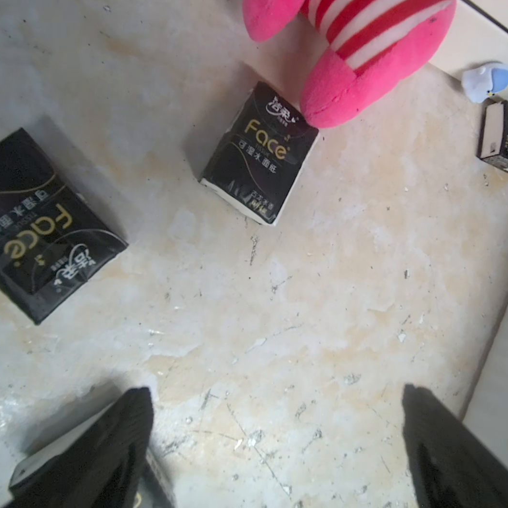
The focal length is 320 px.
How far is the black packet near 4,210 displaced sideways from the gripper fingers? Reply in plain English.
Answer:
Taken left-right from the claw, the black packet near 4,210 is located 11.3 centimetres left.
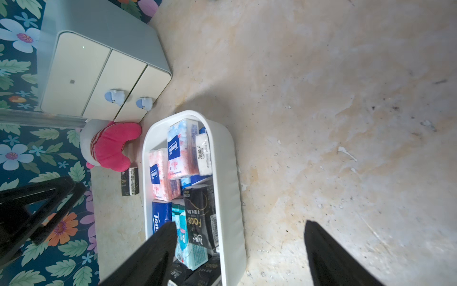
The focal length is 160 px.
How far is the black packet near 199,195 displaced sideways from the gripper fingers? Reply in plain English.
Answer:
Taken left-right from the claw, the black packet near 199,195 is located 4.1 centimetres left.
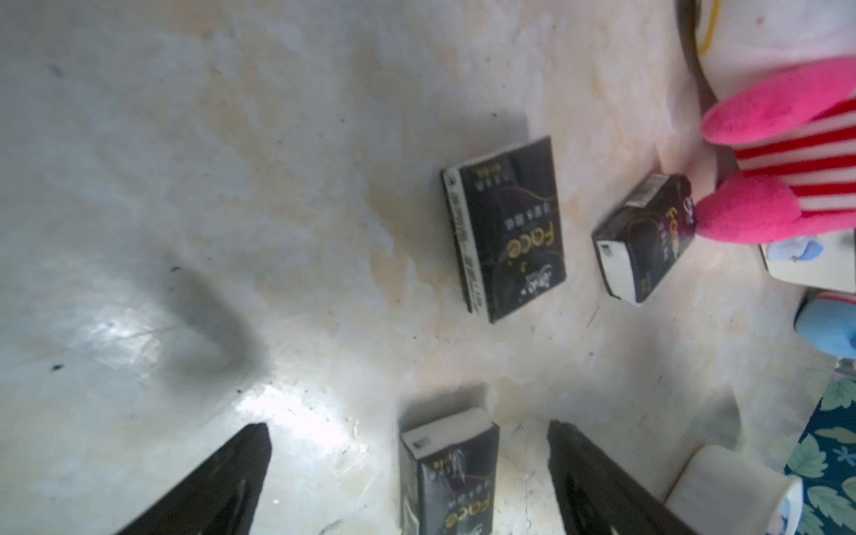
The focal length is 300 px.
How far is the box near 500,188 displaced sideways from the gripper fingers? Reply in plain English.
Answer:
Taken left-right from the claw, the box near 500,188 is located 3.3 centimetres right.
